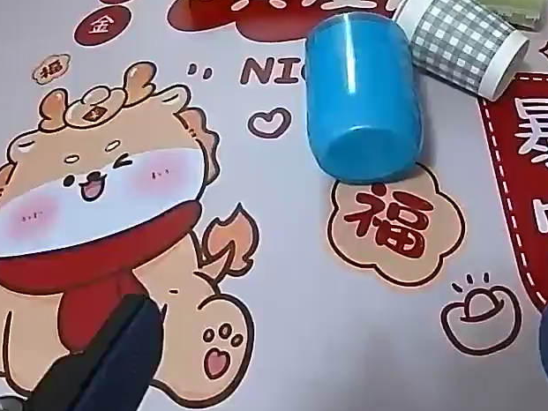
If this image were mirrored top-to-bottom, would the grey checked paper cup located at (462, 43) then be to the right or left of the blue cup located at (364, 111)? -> right
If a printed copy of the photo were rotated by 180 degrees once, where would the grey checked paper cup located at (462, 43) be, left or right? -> left
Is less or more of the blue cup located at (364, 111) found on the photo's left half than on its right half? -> less
